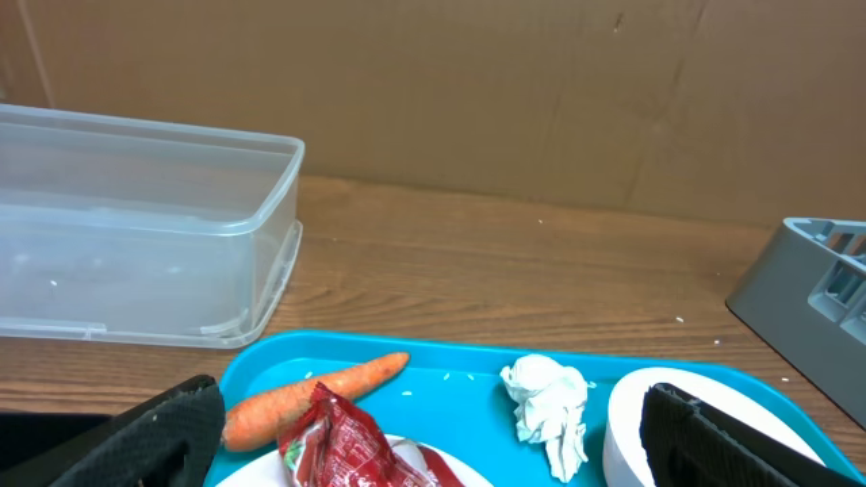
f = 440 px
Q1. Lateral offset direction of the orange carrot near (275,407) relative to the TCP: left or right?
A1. left

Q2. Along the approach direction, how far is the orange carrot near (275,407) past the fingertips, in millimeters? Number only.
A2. 110

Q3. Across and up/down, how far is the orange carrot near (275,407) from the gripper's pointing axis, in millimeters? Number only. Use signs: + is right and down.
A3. -89, 119

